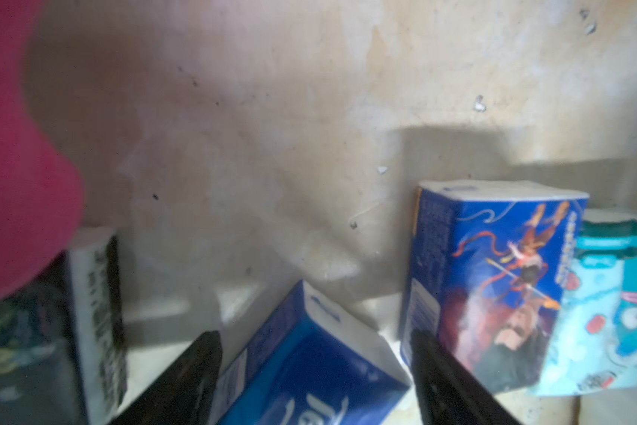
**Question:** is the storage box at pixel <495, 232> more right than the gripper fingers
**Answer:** Yes.

